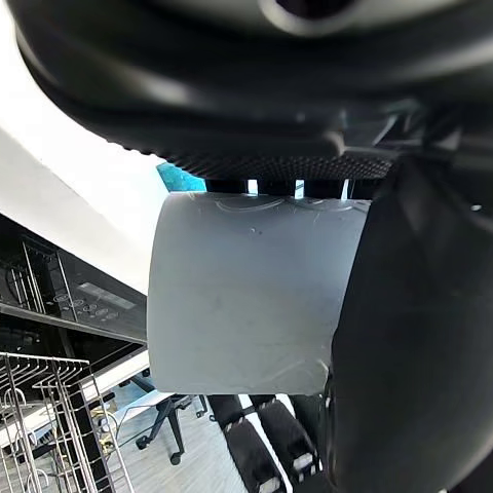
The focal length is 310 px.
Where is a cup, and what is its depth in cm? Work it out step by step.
Pixel: (248, 299)
Endpoints: (250, 394), (261, 194)
Size in the image = sqrt((261 - 250)^2 + (394 - 194)^2) = 200 px
Physical size ≈ 5.9 cm
Distance from the camera = focal length * physical size / size in the image = 310 * 5.9 / 200 = 9.1 cm
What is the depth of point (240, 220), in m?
0.09
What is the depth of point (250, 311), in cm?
8.4
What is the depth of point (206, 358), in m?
0.09
